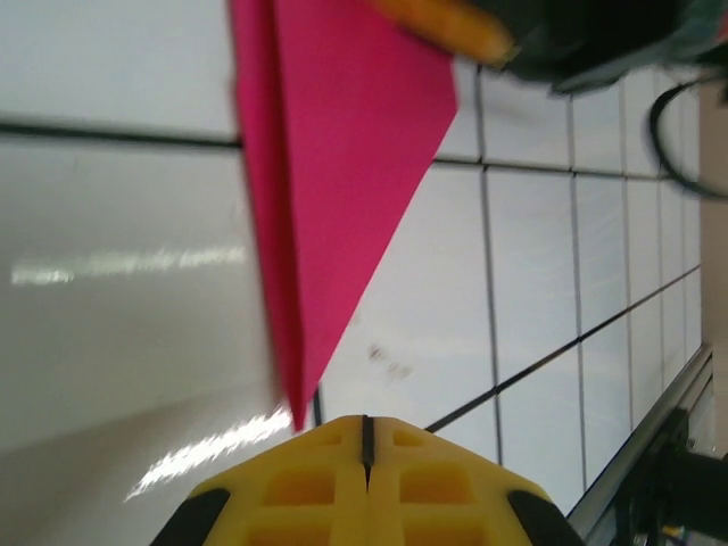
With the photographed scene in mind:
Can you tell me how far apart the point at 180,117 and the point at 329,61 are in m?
0.049

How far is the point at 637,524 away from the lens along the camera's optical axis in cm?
34.3

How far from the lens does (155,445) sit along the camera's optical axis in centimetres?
9.9

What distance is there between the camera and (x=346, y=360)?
0.139 m

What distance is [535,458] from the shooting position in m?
0.231

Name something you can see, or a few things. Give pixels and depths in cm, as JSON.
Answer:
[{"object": "folded pink paper", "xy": [341, 171], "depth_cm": 13.3}]

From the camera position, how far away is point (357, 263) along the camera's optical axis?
0.137 m

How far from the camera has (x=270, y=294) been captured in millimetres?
118

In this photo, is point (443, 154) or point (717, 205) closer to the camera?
point (443, 154)

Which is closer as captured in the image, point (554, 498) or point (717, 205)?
point (554, 498)

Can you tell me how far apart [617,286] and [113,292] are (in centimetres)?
32.6

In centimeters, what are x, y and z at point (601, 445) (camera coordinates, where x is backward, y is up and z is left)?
(-30.2, -11.5, -16.2)

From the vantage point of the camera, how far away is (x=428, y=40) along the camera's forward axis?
0.151 meters

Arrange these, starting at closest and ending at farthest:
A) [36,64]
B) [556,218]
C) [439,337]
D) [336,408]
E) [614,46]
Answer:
[36,64] < [614,46] < [336,408] < [439,337] < [556,218]

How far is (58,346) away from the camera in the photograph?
0.283ft

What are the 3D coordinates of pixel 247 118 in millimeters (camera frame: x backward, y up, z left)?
(-112, 39, 29)

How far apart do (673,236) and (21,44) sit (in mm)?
517

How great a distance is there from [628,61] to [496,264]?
0.108 m
